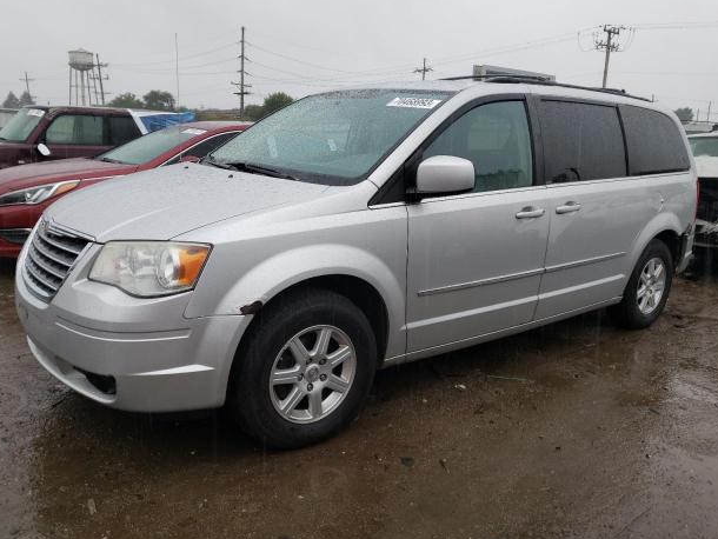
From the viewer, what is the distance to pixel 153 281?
249 cm

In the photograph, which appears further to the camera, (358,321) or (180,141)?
(180,141)

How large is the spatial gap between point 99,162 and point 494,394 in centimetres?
467

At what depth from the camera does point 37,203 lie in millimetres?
5486

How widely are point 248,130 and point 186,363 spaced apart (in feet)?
6.94

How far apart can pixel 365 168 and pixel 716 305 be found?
15.0ft

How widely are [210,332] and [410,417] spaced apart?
133cm

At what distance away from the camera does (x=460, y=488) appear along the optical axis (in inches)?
107

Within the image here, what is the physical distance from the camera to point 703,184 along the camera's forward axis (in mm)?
6923

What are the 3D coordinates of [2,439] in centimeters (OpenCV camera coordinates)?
(-168, 80, 294)

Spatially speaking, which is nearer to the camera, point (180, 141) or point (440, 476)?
point (440, 476)

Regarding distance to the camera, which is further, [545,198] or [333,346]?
[545,198]

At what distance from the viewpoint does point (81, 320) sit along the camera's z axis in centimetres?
250

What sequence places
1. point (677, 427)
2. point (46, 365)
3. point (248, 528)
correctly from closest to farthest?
point (248, 528) → point (46, 365) → point (677, 427)

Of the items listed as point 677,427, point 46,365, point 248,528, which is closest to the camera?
point 248,528

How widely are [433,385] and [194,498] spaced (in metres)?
1.68

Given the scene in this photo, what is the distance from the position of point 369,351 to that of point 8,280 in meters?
4.14

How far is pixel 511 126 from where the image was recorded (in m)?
3.67

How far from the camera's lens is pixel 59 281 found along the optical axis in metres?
2.70

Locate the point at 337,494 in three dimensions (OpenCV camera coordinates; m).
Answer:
(-0.09, 0.95, 2.63)

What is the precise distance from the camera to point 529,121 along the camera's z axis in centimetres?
375

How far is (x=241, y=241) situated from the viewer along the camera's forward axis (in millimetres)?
2573

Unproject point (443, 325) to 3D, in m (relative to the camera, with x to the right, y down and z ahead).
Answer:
(0.45, 0.30, 3.37)
